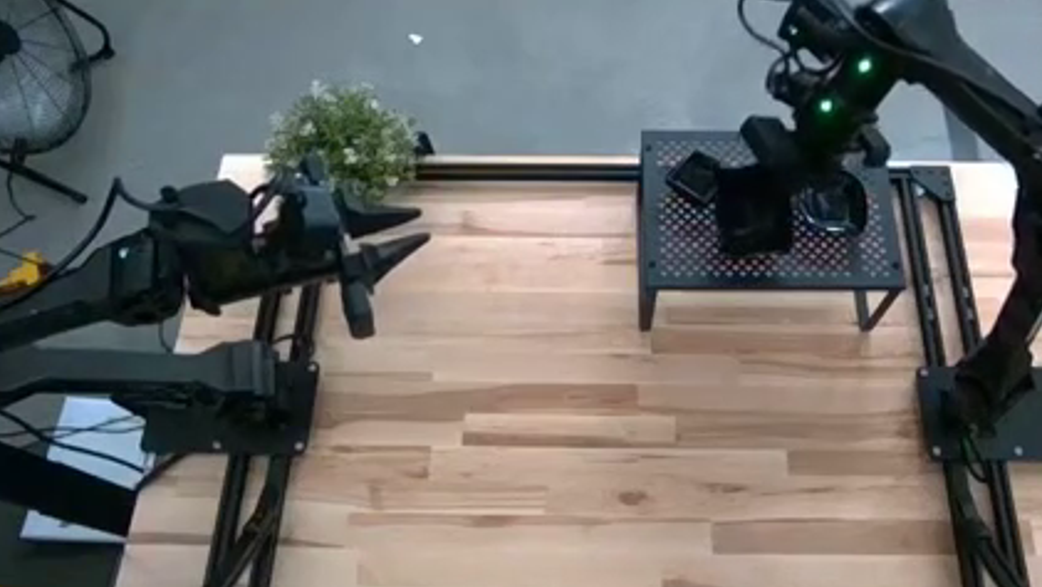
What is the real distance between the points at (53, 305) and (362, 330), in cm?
26.2
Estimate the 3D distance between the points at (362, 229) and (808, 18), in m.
0.496
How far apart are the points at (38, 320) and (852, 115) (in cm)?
78.8
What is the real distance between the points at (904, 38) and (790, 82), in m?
0.164
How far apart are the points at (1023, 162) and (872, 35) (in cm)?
17.4
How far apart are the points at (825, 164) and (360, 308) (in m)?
0.521
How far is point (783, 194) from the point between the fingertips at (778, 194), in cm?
1.8
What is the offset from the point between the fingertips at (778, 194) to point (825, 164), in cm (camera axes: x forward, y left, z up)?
-5.1, -4.1, 2.6
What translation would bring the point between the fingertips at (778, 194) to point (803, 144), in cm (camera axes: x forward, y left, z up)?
-7.5, -1.0, 4.4
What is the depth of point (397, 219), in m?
0.781
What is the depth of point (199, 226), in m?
0.622
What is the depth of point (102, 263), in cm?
67.9
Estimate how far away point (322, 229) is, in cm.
67.4
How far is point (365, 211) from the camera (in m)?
0.754
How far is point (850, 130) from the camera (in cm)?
82.4
